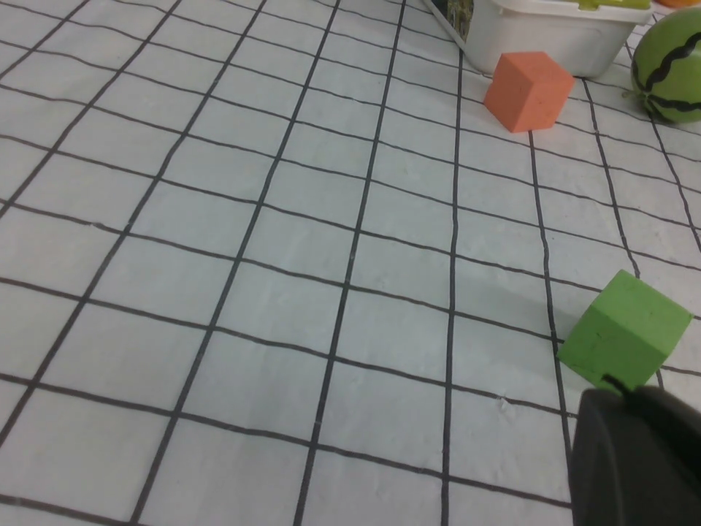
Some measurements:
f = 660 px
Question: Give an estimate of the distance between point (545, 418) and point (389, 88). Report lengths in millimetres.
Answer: Best guess: 257mm.

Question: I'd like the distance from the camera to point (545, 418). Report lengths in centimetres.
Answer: 26.5cm, roughly.

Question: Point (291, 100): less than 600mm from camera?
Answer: yes

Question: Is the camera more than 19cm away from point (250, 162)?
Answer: yes

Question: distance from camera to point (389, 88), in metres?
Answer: Maybe 0.440m.

